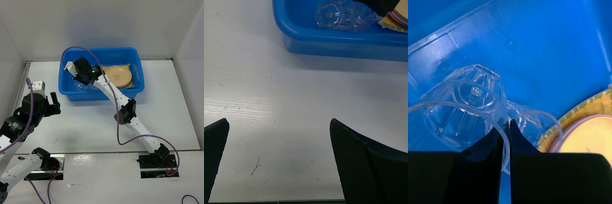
Query: Looking at the image, how far left or right of the fingertips is the bin located at (356,39) (cm)? A rough figure will do.
Result: Right by 12 cm.
Query: In the approach direction, what's the distance between the fingertips and the bin located at (356,39) (cm)? A rough figure will do.
Result: 18 cm.
